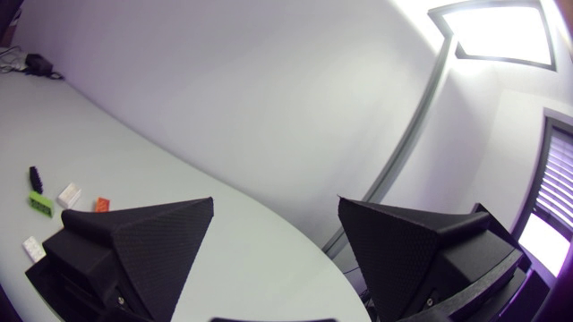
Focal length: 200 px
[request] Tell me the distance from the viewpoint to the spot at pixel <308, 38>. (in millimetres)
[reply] About 733 mm.
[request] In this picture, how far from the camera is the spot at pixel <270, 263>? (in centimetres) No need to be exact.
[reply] Approximately 52 cm.
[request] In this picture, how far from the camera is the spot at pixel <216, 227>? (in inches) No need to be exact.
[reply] It's about 21 in away.
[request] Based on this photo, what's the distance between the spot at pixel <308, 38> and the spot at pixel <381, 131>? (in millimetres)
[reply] The distance is about 549 mm.
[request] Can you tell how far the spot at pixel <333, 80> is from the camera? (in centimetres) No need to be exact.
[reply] About 80 cm from the camera.
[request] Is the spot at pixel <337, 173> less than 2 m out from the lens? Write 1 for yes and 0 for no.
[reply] 1
